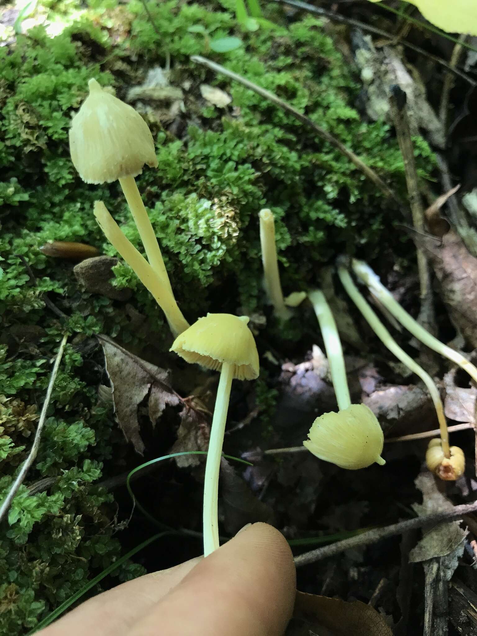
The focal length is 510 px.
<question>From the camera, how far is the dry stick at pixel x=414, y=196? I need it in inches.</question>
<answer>I'd say 5.9 in.</answer>
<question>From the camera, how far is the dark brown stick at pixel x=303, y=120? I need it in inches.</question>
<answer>I'd say 6.0 in.</answer>
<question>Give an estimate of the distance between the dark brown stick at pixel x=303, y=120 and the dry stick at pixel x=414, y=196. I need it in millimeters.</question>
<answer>It comes to 40 mm.</answer>
